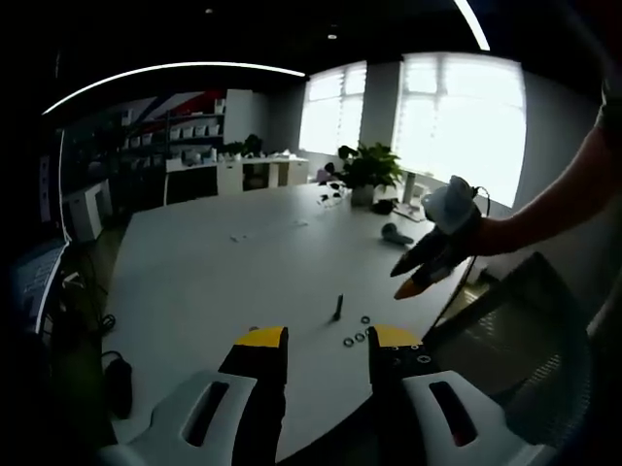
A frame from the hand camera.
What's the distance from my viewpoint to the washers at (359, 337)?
Looks like 0.34 m.
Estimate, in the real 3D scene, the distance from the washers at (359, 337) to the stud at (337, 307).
approx 0.07 m
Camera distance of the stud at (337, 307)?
Roughly 0.37 m.
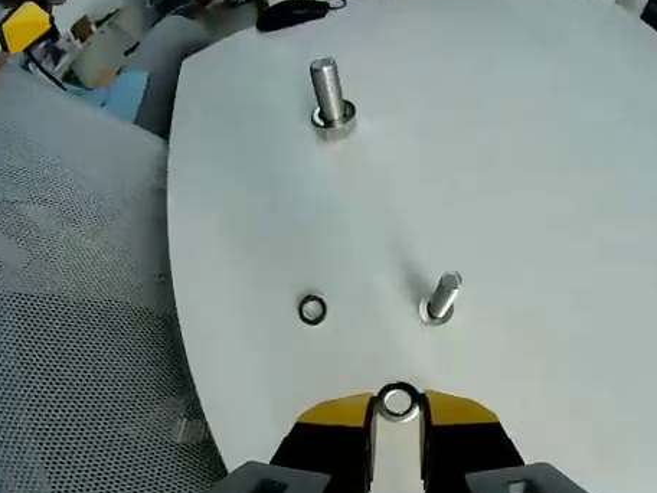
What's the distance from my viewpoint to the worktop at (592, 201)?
Looks like 0.17 m.
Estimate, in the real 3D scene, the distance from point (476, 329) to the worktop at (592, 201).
approx 0.15 m
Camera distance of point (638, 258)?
Roughly 0.14 m.
